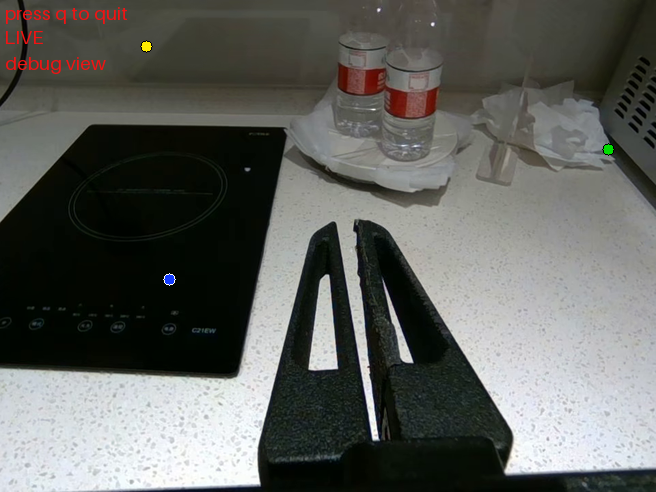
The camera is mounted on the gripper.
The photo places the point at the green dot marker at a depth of 63.4 cm.
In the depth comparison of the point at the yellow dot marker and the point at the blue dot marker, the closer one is the point at the blue dot marker.
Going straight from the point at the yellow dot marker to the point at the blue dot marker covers 42.9 cm.
